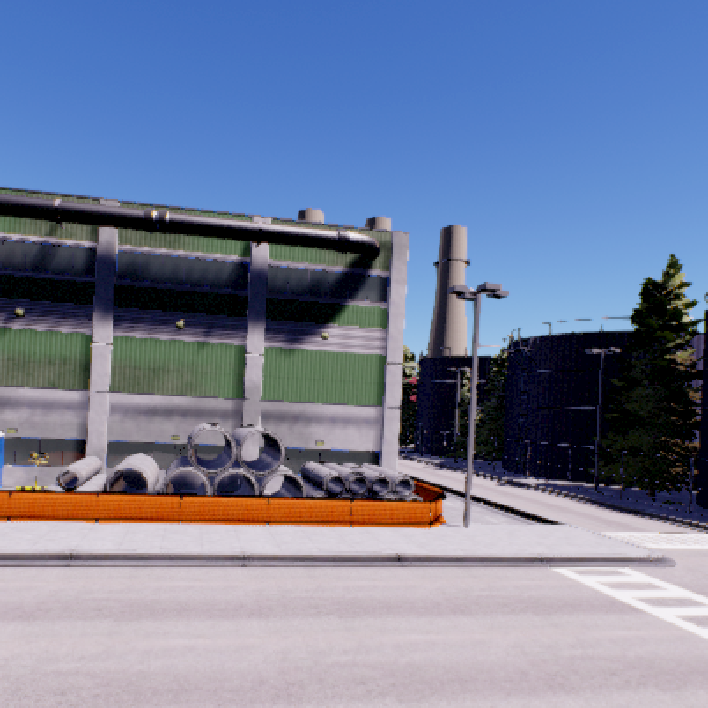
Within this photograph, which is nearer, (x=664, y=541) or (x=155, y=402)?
(x=664, y=541)

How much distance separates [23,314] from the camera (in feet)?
89.1

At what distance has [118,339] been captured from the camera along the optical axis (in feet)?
93.8

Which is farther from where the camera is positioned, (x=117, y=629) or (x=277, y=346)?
(x=277, y=346)

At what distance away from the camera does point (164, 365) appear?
2914cm

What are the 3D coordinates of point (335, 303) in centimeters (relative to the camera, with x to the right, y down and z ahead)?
(-125, -271, 3222)

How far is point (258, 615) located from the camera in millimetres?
12186

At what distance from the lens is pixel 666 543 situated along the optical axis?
80.7 ft

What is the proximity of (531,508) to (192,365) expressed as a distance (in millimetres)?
20282

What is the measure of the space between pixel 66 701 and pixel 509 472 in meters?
48.7

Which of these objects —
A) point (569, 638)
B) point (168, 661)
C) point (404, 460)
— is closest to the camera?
point (168, 661)

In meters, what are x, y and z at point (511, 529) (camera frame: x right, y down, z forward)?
(6.42, 7.39, 23.82)

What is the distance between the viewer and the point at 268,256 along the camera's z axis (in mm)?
31175

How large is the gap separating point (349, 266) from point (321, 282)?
1.86 metres

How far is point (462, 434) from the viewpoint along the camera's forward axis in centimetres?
6521

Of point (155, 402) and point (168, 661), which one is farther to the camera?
point (155, 402)

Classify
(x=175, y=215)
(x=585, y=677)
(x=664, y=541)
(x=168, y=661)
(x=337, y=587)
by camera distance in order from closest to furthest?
1. (x=168, y=661)
2. (x=585, y=677)
3. (x=337, y=587)
4. (x=664, y=541)
5. (x=175, y=215)

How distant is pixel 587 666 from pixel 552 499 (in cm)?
2676

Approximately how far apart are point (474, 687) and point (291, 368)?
22.7 m

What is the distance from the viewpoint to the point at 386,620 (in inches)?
497

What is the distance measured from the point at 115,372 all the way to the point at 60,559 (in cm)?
1498

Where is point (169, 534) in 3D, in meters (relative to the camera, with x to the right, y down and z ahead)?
(-6.36, 6.19, 18.19)

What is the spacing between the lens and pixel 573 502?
3554 centimetres
